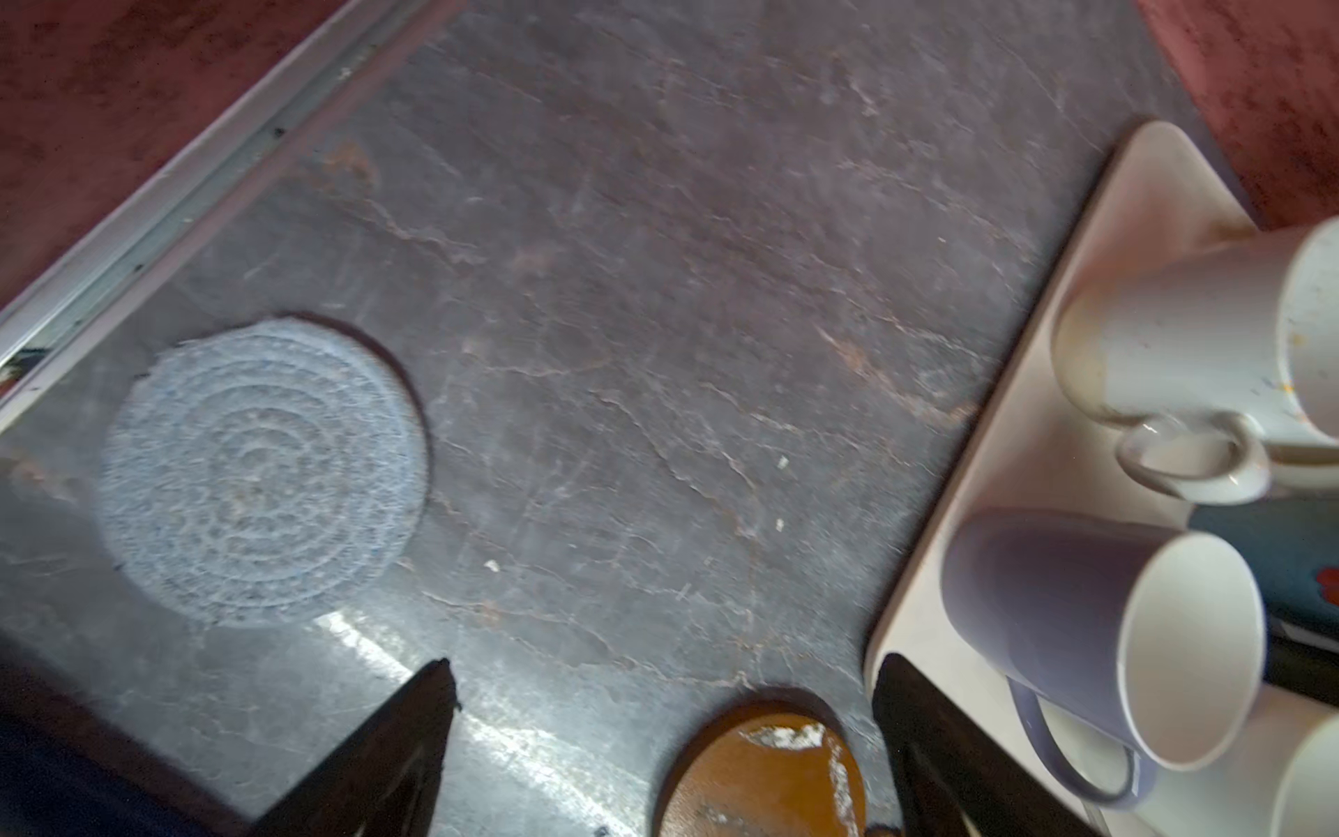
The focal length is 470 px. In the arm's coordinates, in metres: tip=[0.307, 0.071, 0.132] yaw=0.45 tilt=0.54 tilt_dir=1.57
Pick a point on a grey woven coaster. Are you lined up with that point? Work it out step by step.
Grey woven coaster: at (263, 471)
Where the gripper would land: (589, 540)
Error right in the picture ≈ -0.122 m
Error up in the picture ≈ 0.032 m
Picture right, in the arm's axes = (cos(yaw), sin(yaw)) = (cos(0.45), sin(0.45)) = (0.900, 0.435)
Picture up, in the arm's axes = (-sin(yaw), cos(yaw)) = (-0.435, 0.900)
Move = error right * picture right + error up * picture up = -0.122 * (0.900, 0.435) + 0.032 * (-0.435, 0.900) = (-0.124, -0.024) m
Goal = tip + move = (0.307, 0.071) + (-0.124, -0.024) = (0.183, 0.047) m
Distance to move = sqrt((-0.124)^2 + (-0.024)^2) = 0.126 m
Lined up (within 0.02 m)? 0.126 >= 0.02, so no
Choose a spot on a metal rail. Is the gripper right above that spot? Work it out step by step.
Metal rail: at (182, 189)
Where the gripper would land: (589, 540)
Error right in the picture ≈ -0.155 m
Error up in the picture ≈ 0.133 m
Picture right, in the arm's axes = (cos(yaw), sin(yaw)) = (cos(0.45), sin(0.45)) = (0.900, 0.435)
Picture up, in the arm's axes = (-sin(yaw), cos(yaw)) = (-0.435, 0.900)
Move = error right * picture right + error up * picture up = -0.155 * (0.900, 0.435) + 0.133 * (-0.435, 0.900) = (-0.197, 0.052) m
Goal = tip + move = (0.307, 0.071) + (-0.197, 0.052) = (0.110, 0.123) m
Distance to move = sqrt((-0.197)^2 + 0.052^2) = 0.204 m
Lined up (within 0.02 m)? 0.204 >= 0.02, so no
